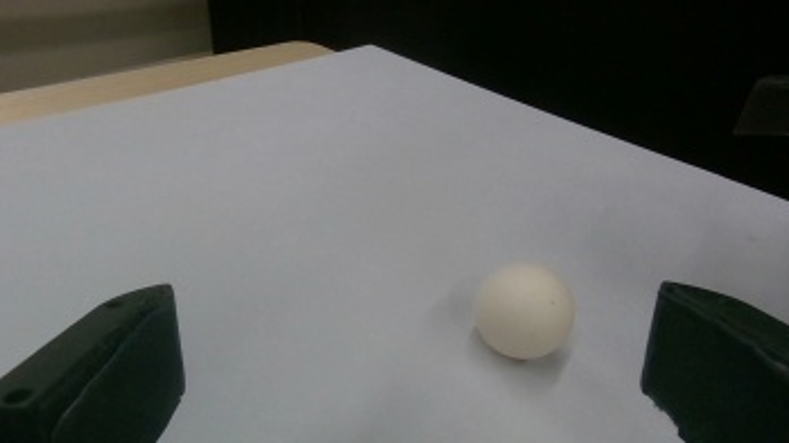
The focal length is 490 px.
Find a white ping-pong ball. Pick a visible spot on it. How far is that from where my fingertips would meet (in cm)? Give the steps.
Where the fingertips would meet: at (403, 304), depth ≈ 11.4 cm
White ping-pong ball: at (523, 301), depth ≈ 18.9 cm
Ahead = object depth - fingertip depth = 18.9 - 11.4 = 7.5 cm
Right of the fingertips ≈ 5.2 cm
Down from the fingertips ≈ 0.4 cm
Total distance = √(ahead² + right² + down²) = √(7.5² + 5.2² + 0.4²) = 9.1 cm
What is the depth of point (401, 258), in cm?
25.5
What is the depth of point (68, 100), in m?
0.389
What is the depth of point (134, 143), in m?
0.307
